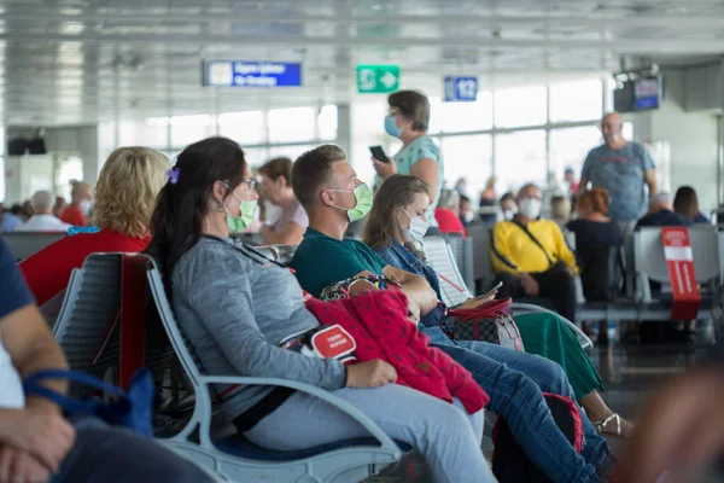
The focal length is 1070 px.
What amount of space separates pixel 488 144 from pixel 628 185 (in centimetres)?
1813

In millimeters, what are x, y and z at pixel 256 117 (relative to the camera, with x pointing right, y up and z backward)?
(-3309, 3876, -33562)

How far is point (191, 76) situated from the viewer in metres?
24.2

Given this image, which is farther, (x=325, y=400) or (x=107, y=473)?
(x=325, y=400)

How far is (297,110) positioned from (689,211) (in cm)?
2383

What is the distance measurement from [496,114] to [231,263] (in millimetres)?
25199

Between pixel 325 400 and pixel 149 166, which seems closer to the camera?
pixel 325 400

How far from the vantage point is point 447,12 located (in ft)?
50.8

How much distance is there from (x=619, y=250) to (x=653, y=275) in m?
0.38

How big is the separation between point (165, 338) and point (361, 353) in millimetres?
613

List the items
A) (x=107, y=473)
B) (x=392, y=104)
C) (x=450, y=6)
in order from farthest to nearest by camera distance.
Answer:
(x=450, y=6), (x=392, y=104), (x=107, y=473)

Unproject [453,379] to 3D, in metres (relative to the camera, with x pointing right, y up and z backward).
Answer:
(0.25, -0.38, -2.95)

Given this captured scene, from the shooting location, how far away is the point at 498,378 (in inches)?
134

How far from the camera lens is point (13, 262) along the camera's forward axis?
2158 mm

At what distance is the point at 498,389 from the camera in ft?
11.1

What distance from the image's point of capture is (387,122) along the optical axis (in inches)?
231

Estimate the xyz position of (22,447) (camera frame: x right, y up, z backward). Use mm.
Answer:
(-559, -339, -1764)

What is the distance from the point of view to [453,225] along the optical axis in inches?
330

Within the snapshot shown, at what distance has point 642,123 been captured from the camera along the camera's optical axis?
22.5 m

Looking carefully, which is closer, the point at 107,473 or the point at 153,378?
the point at 107,473

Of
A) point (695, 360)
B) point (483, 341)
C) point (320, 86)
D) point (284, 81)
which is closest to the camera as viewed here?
point (695, 360)

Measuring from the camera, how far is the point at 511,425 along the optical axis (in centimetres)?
338

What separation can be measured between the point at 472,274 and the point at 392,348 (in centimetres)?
502
